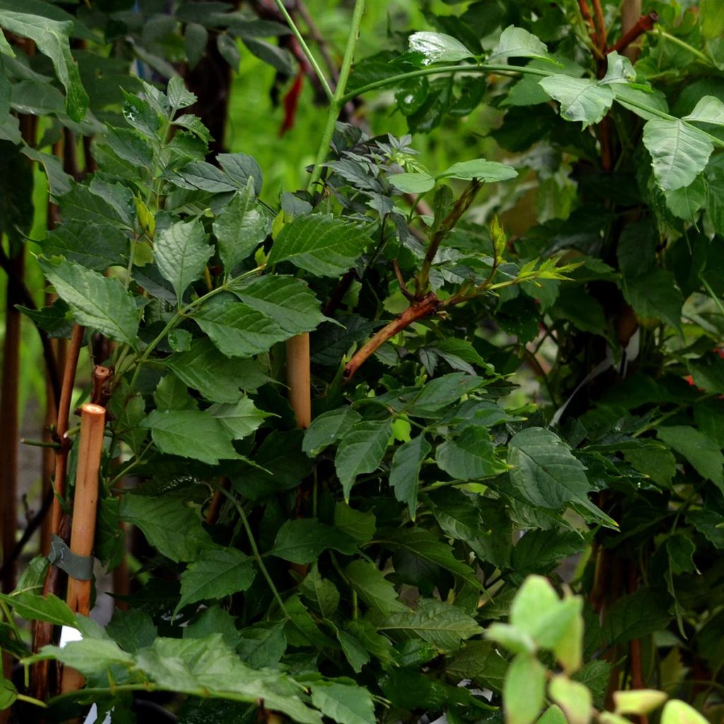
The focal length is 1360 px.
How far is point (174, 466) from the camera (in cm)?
75.8
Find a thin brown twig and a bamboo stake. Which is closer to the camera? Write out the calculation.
Thin brown twig: pixel (635, 32), depth ≈ 92.0 cm
Bamboo stake: pixel (85, 515), depth ≈ 72.1 cm
Compare the depths: 72.1 < 92.0
Closer to the camera: bamboo stake
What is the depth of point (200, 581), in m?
0.708
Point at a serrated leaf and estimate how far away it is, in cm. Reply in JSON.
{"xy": [319, 244], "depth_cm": 70.9}
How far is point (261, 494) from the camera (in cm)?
74.0
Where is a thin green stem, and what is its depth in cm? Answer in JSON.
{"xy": [257, 551], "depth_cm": 73.4}
